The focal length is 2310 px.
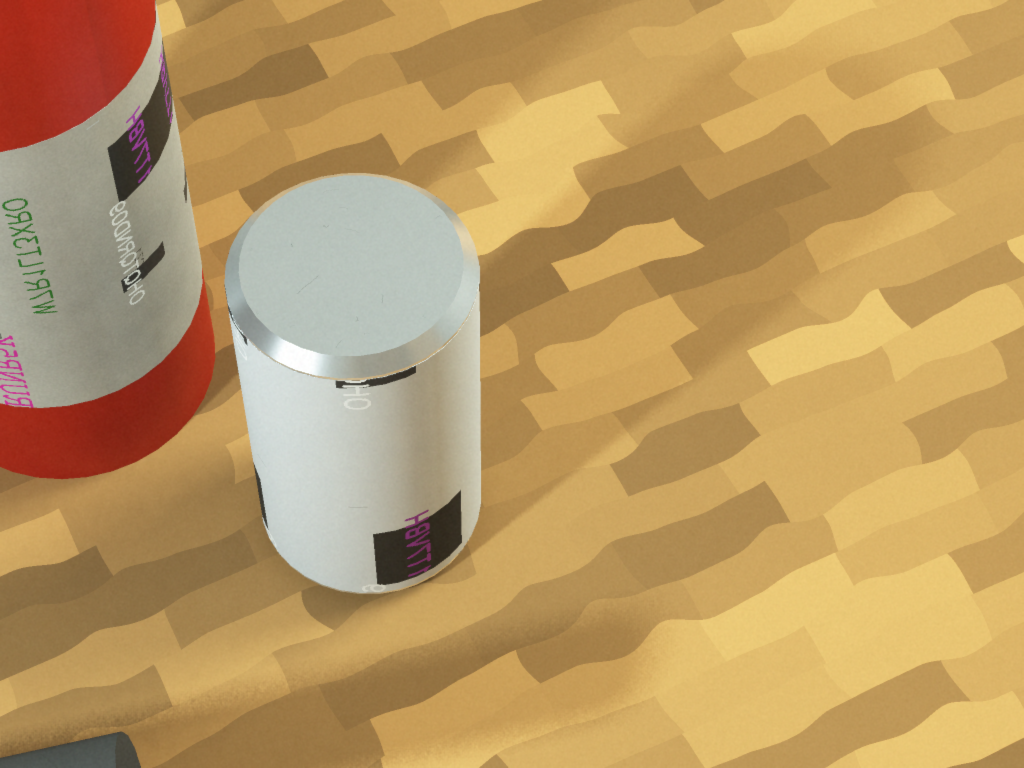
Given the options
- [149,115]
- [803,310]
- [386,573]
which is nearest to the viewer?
[149,115]

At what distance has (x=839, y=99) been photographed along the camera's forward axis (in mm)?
787

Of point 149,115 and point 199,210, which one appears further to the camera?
point 199,210

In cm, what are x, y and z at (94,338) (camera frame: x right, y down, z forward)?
(-11.7, -1.3, 64.7)

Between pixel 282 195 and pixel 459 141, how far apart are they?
17.5cm

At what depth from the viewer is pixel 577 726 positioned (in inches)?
25.90

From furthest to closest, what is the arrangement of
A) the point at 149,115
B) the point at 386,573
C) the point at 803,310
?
1. the point at 803,310
2. the point at 386,573
3. the point at 149,115

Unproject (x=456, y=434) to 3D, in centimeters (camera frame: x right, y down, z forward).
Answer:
(-1.5, 1.4, 62.8)

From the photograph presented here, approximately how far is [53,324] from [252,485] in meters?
0.093

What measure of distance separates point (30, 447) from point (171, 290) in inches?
2.74

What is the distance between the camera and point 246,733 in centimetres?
65.6

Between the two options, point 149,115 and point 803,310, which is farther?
point 803,310

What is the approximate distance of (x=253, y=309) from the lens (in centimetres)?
58.8

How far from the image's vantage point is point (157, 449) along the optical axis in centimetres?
70.8

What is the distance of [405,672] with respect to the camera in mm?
667

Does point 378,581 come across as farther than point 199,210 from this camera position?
No

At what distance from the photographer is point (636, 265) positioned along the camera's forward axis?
74.8cm

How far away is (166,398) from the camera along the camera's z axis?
2.273 feet

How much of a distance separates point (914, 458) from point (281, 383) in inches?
8.56

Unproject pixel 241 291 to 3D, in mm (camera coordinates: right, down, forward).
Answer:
(-69, -24, 591)

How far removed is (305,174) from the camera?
76.7cm

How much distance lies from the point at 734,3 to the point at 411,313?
272 mm

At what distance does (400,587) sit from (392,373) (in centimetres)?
11.2
